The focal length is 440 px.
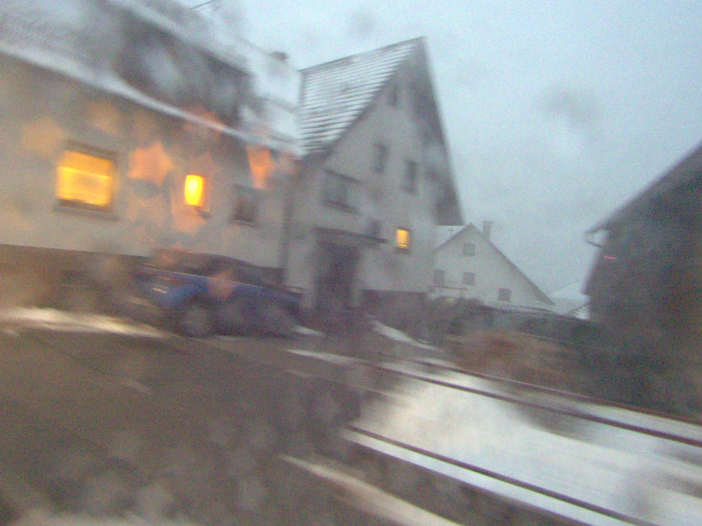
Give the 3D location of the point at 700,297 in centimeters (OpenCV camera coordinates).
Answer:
(702, 68, 935)

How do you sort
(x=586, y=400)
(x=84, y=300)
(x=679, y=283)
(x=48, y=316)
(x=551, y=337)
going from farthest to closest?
1. (x=679, y=283)
2. (x=84, y=300)
3. (x=586, y=400)
4. (x=48, y=316)
5. (x=551, y=337)

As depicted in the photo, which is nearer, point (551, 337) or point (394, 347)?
point (551, 337)

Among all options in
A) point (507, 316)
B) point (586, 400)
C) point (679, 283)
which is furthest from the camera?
point (679, 283)

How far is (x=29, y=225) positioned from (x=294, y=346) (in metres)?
5.62

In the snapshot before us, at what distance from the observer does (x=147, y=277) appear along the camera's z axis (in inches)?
315

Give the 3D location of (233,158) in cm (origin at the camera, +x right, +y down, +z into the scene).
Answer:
(-321, -272, 1195)

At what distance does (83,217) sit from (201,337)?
3646 mm

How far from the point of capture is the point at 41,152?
327 inches

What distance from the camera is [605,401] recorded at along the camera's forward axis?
28.7ft

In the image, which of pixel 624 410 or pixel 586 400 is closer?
pixel 624 410

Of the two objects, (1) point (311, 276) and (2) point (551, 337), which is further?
(1) point (311, 276)

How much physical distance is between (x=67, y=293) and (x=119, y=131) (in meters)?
3.51

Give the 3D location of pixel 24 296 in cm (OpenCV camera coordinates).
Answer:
(-630, 61, 819)

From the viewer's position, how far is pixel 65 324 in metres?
7.20

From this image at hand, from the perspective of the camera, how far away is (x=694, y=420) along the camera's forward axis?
26.8 feet

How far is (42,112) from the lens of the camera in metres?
8.27

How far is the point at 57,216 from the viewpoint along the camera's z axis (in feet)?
28.2

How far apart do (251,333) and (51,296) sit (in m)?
4.07

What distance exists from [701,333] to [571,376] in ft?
18.7

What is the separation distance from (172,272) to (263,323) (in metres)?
2.42

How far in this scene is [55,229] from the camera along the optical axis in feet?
28.1

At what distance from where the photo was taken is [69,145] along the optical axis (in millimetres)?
8809
